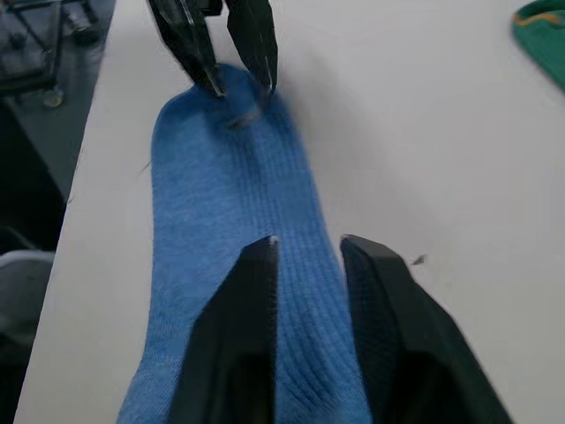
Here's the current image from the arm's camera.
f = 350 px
> Give me the range from the camera to point (137,392). Round it. Use a full sentence.
The distance from the camera to point (137,392) comes out to 12 cm.
> Give me the range from the camera to point (164,356). Round it. Use a full sentence.
The distance from the camera to point (164,356) comes out to 13 cm.
> Give me the range from the camera to point (187,264). Round it. Use a full sentence.
The distance from the camera to point (187,264) comes out to 15 cm.
> Give me the range from the camera to point (192,223). Round it. Use a full sentence.
The distance from the camera to point (192,223) comes out to 16 cm.
> Give me the range from the camera to point (410,247). Round it. Use a full sentence.
The distance from the camera to point (410,247) comes out to 15 cm.
> Give me the range from the camera to point (272,258). Round it. Use a full sentence.
The distance from the camera to point (272,258) comes out to 8 cm.
> how far between point (410,247) and point (164,356)
Round it. Use a full sentence.
Taking depth into account, point (410,247) and point (164,356) are 11 cm apart.
> How far is point (258,291) from me, looking through this camera? Round it. Use a full sentence.
The range from the camera to point (258,291) is 7 cm.
